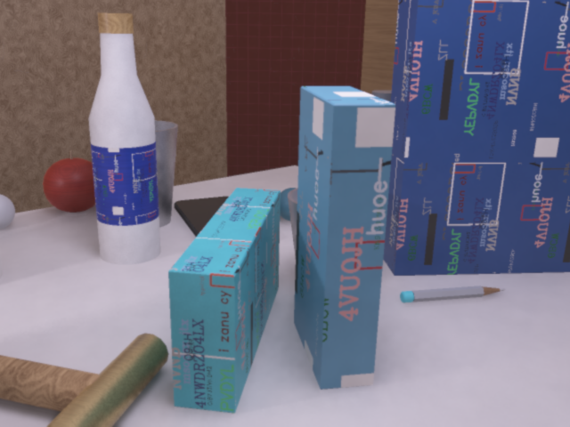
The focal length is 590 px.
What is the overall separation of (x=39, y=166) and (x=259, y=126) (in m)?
2.036

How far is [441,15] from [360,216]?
0.754 feet

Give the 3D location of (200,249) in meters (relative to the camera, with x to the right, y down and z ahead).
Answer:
(-0.052, 0.022, 0.363)

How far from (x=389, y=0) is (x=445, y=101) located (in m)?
0.510

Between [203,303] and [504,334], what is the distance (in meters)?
0.252

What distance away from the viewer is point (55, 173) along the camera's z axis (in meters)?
0.680

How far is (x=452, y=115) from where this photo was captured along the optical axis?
1.680 ft

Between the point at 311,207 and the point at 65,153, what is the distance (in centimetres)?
68.2

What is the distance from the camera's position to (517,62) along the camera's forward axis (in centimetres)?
50.3

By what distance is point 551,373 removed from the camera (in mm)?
407

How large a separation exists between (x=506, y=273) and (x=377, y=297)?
0.253 metres

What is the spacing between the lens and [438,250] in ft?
1.810

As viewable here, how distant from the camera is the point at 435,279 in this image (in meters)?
0.550

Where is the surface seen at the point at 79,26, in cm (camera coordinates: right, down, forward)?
(-32.1, -29.3, 91.3)

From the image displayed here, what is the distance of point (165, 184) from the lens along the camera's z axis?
0.655 m

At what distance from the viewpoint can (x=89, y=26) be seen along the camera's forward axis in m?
0.922

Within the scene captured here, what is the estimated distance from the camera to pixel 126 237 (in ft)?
1.831

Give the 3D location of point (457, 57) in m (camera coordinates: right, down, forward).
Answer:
(0.145, -0.132, 0.497)
